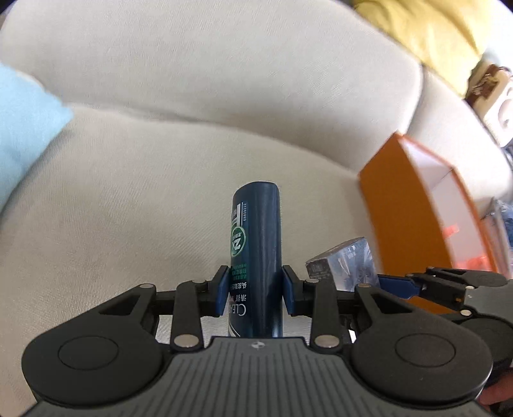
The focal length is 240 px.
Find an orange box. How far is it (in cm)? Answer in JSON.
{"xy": [421, 207], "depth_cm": 27.5}
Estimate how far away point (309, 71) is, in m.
0.365
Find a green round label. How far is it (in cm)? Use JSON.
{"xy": [237, 232], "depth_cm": 13.9}
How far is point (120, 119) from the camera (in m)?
0.315
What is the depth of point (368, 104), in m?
0.416
